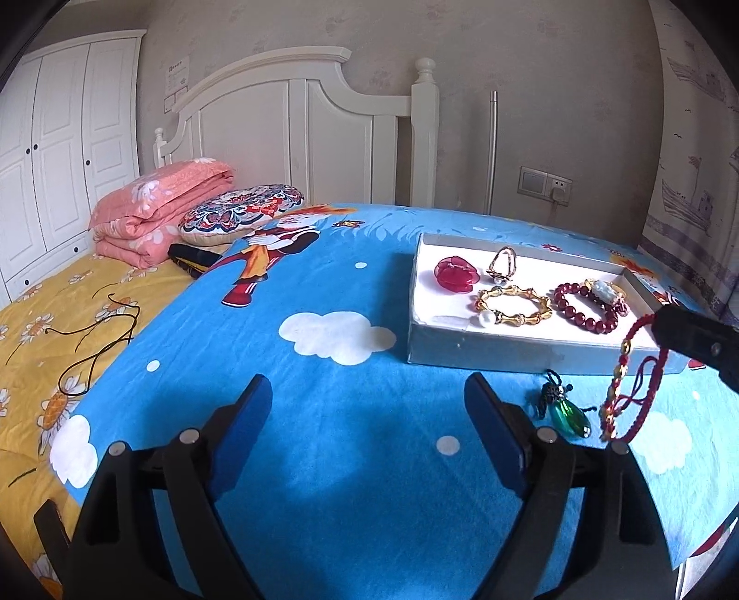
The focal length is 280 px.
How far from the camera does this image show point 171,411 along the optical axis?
14.2cm

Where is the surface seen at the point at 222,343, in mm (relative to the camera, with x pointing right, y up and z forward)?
(-114, -31, 201)

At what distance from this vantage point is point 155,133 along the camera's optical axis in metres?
1.106

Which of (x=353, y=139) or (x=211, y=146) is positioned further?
(x=211, y=146)

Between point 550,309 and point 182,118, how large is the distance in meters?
1.662

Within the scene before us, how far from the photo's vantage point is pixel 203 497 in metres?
0.046

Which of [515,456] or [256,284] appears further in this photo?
[256,284]

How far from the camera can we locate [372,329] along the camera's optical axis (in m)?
0.217

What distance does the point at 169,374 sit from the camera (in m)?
0.170

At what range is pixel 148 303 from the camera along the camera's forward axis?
1.782ft

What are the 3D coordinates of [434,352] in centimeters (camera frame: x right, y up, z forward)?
(4.2, -3.1, 17.6)

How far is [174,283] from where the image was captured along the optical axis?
64.7cm

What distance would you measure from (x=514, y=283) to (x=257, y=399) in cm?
26.6

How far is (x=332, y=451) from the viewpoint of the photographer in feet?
0.435

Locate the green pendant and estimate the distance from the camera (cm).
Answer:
(571, 413), 12.8 cm

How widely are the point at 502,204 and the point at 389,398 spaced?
0.826 m

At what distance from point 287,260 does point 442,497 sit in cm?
29.2

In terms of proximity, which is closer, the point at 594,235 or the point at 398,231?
the point at 398,231
